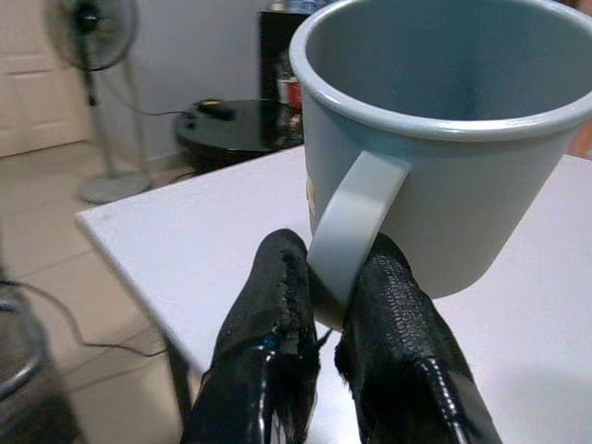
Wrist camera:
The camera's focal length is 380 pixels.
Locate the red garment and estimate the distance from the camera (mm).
Not in the image.

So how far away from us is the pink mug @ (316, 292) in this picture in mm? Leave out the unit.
Can't see any pink mug.

Distance of pixel (132, 268) from camera < 200 millimeters? Write 1 for yes and 0 for no.
0

Is a light blue round mug visible? Write 1 for yes and 0 for no.
1

How far away from the viewer does pixel (486, 35) sit in mm? Leave out the unit.
124

